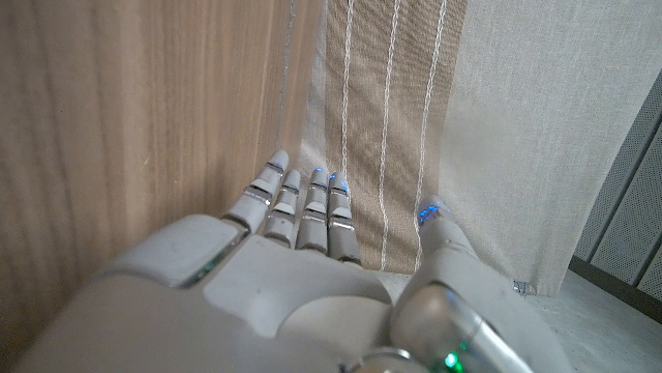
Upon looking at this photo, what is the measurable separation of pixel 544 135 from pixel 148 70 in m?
0.809

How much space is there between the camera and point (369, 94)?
0.587 metres

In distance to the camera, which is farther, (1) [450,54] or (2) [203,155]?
(1) [450,54]

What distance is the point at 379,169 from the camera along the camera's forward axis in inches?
25.42

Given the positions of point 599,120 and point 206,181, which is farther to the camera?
point 599,120

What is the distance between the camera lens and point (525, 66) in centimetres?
55.9

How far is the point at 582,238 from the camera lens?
3.987 feet

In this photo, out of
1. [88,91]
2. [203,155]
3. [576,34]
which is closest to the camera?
[88,91]

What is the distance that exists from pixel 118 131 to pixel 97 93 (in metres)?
0.016

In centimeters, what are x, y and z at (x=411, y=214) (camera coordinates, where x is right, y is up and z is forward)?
(22.7, -5.6, 68.9)

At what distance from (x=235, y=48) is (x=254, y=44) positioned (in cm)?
4.0

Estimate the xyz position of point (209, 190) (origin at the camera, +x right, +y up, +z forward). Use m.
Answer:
(-0.102, 0.003, 0.188)

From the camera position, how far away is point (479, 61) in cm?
55.9

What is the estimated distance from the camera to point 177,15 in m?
0.123

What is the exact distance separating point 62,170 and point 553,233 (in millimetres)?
960

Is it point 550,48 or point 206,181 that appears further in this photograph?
point 550,48

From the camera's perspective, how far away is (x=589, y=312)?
905 mm

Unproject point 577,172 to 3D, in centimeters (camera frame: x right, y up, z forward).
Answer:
(65.6, 5.5, 62.6)

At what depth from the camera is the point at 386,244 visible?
27.54 inches

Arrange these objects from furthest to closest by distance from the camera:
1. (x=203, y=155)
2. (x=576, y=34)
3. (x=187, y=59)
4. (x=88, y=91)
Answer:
1. (x=576, y=34)
2. (x=203, y=155)
3. (x=187, y=59)
4. (x=88, y=91)

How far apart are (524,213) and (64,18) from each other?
879 mm

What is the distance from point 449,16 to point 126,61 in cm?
64.6

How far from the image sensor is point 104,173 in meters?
0.100
